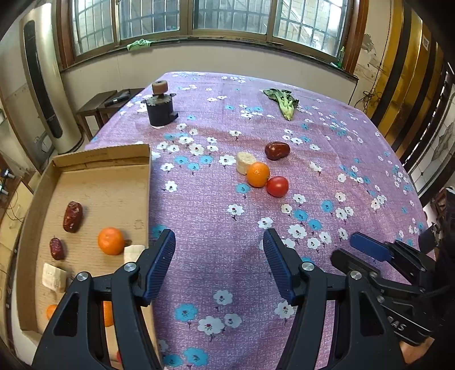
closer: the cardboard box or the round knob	the cardboard box
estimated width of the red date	1.3 inches
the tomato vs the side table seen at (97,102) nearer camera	the tomato
